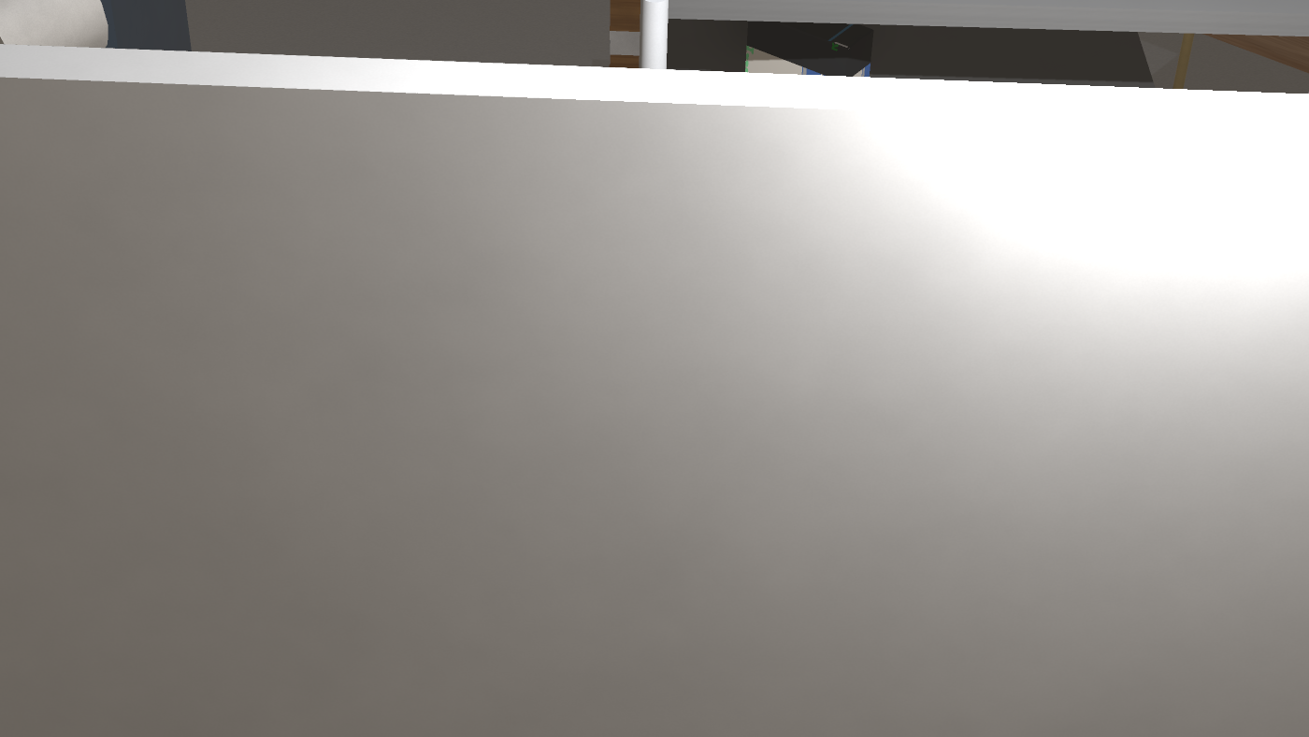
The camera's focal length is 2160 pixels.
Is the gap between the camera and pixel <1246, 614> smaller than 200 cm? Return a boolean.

true

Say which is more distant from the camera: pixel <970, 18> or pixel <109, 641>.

pixel <970, 18>

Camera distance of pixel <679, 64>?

134.9 cm

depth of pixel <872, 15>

98.1 cm

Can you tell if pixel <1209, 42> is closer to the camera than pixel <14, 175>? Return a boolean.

false

